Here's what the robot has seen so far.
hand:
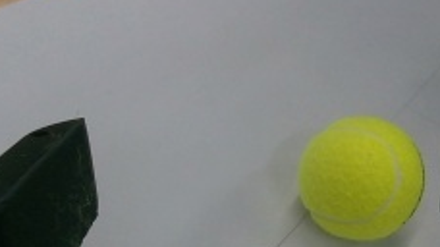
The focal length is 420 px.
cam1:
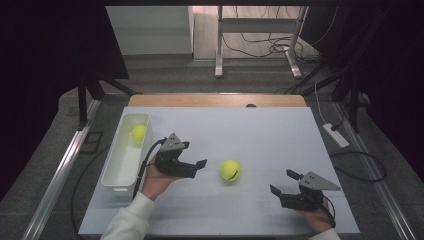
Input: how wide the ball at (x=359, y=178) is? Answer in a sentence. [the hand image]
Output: The estimated width of the ball at (x=359, y=178) is 6.1 cm.
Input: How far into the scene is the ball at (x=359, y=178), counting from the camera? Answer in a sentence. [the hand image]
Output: Measured from the camera, the ball at (x=359, y=178) is 19.6 cm away.
